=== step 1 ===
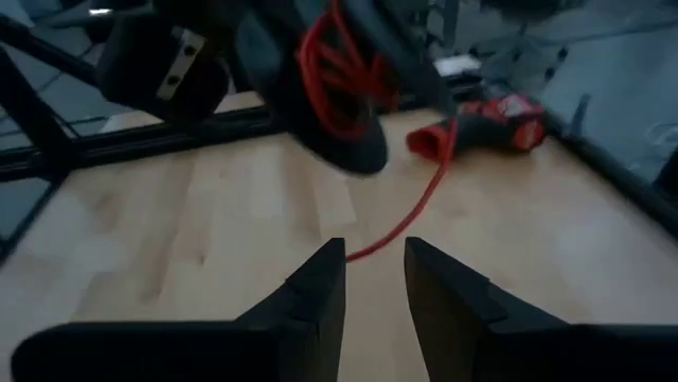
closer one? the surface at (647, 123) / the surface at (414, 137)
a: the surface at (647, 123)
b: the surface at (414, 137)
b
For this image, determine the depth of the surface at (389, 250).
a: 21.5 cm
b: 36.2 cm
b
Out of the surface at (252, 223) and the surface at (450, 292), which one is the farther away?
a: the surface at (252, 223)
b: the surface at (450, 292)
a
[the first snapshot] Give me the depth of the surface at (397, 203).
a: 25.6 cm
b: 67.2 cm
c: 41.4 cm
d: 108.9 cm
c
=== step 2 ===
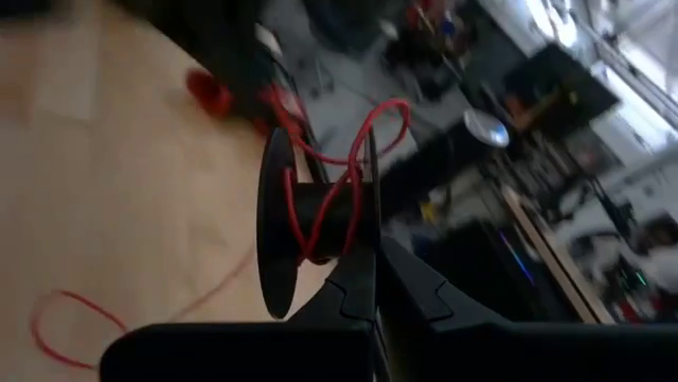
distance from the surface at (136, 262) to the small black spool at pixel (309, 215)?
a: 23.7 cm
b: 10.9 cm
a
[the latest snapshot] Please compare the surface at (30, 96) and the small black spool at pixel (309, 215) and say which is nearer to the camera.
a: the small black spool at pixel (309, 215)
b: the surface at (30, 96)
a
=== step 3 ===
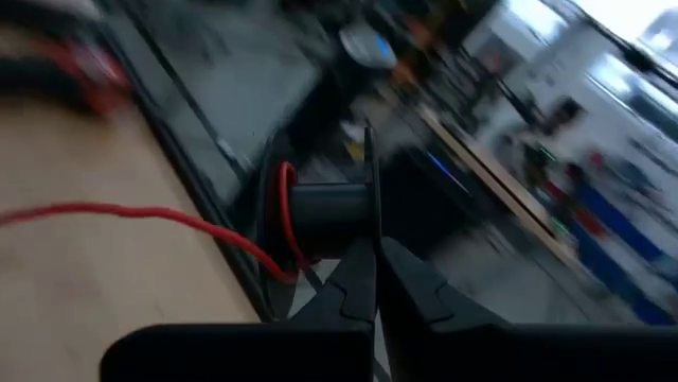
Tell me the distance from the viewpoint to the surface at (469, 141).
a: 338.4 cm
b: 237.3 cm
b
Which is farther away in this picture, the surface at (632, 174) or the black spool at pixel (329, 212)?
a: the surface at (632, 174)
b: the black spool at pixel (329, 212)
a
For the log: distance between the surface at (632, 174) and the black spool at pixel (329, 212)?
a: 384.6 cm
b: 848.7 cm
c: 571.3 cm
a
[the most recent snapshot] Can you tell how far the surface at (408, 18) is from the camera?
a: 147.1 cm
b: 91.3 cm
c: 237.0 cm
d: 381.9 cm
c
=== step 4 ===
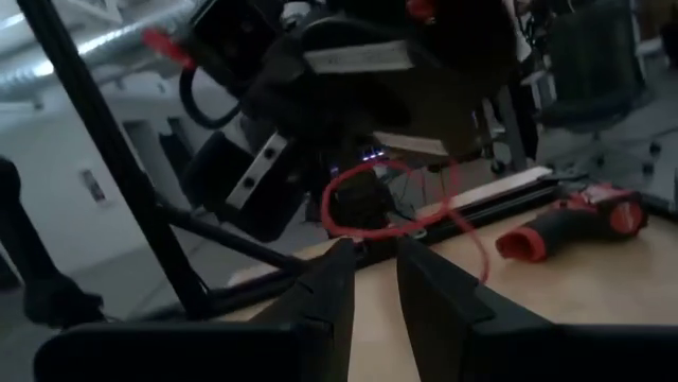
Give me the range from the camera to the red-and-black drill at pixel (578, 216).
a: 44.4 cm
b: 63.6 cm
a
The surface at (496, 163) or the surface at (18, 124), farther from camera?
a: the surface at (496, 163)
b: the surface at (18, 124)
b
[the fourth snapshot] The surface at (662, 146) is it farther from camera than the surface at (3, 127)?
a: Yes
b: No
b
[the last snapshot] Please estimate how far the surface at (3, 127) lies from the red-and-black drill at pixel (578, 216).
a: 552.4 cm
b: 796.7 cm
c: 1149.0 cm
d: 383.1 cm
a
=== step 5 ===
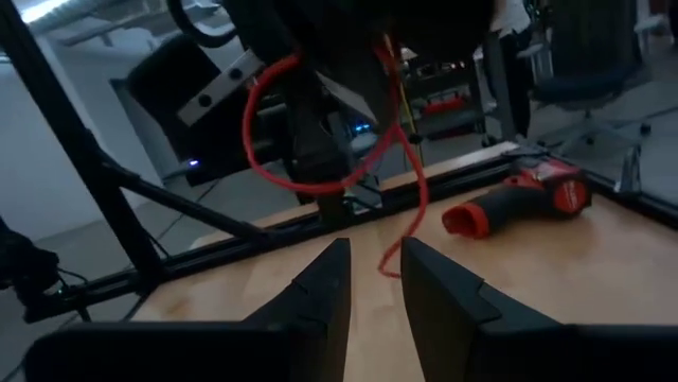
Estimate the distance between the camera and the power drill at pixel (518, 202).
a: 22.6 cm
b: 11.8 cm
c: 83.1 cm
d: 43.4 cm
d
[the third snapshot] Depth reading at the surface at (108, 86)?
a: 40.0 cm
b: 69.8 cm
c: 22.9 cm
a
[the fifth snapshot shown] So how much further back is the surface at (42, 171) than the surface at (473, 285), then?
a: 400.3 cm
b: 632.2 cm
a
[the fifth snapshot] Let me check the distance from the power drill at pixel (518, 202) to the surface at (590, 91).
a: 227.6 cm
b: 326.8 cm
a
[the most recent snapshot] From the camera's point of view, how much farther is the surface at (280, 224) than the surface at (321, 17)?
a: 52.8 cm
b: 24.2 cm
a
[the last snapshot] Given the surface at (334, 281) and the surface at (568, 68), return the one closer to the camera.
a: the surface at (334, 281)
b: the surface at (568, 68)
a
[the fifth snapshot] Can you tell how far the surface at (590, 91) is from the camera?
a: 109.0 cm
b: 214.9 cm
b
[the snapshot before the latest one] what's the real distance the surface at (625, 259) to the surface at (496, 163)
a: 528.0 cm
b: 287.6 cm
b
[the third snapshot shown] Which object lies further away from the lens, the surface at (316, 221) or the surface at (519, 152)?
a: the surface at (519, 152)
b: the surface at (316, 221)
a
